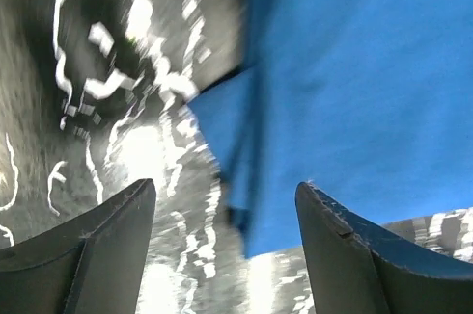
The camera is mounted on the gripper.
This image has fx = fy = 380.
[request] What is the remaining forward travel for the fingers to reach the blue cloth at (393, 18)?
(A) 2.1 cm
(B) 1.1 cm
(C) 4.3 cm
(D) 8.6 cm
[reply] (D)
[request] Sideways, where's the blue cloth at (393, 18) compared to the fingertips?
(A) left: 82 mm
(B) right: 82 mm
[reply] (B)
